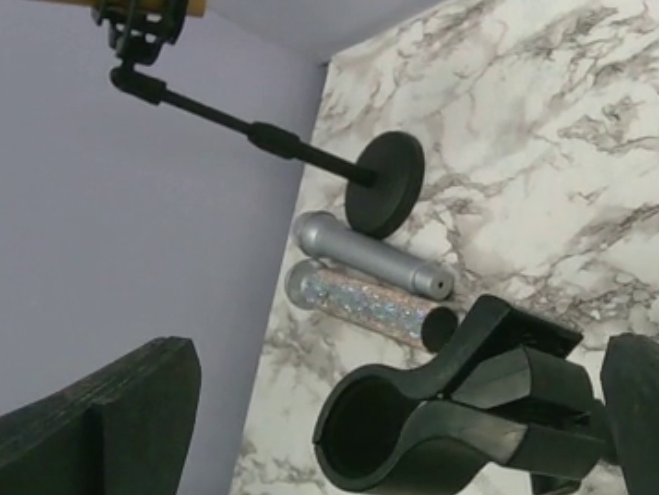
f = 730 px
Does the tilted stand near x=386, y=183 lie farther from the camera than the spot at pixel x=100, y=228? No
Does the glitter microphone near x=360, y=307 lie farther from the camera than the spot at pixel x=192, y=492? No
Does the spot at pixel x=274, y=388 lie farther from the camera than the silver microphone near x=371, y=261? Yes
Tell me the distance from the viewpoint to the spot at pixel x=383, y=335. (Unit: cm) Maybe 62.2 cm.
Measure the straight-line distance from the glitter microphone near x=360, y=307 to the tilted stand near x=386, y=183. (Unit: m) My estimate is 0.130 m.
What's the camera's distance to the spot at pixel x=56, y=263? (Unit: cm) Close to 78.5 cm.
